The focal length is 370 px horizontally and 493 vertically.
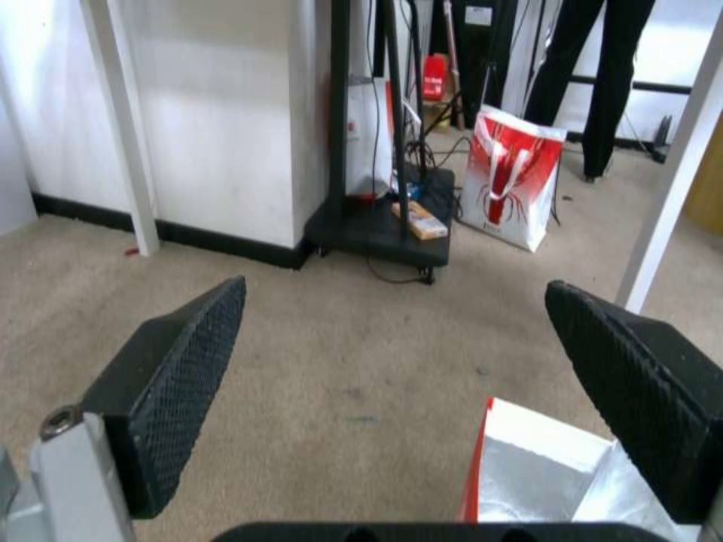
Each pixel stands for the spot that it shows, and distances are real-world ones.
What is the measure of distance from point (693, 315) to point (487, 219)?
0.598m

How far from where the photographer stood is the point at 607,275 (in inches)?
45.43

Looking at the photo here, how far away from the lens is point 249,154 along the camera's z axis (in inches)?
37.53

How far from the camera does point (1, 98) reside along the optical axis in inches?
41.00

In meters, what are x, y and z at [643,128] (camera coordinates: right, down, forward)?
(1.894, -0.745, 2.450)

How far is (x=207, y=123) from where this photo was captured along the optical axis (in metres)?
0.950

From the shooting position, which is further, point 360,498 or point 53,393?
point 53,393

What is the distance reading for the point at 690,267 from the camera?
123.5 cm

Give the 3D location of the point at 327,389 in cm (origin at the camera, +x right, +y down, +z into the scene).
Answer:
(-7.1, 17.1, 72.5)

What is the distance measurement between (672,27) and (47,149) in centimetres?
326.2

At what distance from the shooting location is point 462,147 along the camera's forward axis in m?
2.142

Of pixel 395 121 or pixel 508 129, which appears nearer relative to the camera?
pixel 395 121

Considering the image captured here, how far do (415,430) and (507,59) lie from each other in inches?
95.95

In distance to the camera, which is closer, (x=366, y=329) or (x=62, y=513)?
(x=62, y=513)

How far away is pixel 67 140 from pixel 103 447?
4.464 ft

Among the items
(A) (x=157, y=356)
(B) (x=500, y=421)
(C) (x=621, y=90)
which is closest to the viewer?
(A) (x=157, y=356)

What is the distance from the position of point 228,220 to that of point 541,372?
0.858 m

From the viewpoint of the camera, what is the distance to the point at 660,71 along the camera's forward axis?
2.367 m

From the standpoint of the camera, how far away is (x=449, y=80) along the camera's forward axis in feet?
8.158

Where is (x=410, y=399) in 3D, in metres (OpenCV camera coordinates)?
(0.092, 0.184, 0.721)

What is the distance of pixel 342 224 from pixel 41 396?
73.1cm

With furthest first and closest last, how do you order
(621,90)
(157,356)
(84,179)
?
(621,90), (84,179), (157,356)

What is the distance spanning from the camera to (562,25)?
1723 mm
